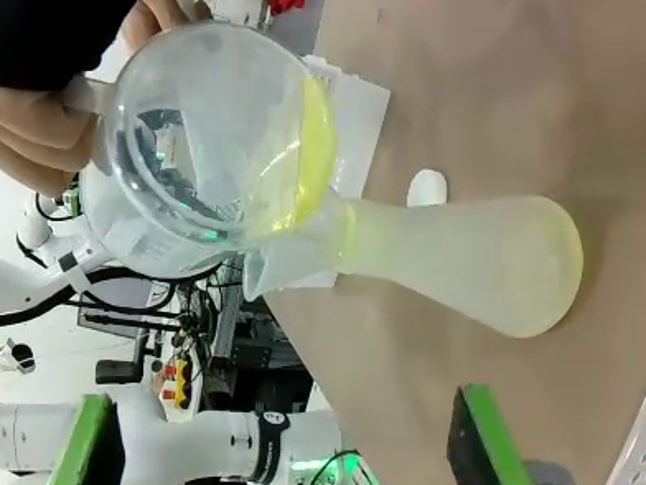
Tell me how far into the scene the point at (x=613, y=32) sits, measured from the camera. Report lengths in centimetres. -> Depth: 38.6 cm.
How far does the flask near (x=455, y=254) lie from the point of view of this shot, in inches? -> The depth is 14.5 in.
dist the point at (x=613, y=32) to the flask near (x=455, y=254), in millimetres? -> Estimated: 208 mm.
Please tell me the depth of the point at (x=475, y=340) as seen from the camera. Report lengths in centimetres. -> About 49.6 cm from the camera.
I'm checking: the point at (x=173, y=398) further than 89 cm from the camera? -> yes
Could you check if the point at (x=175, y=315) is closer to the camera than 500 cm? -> yes
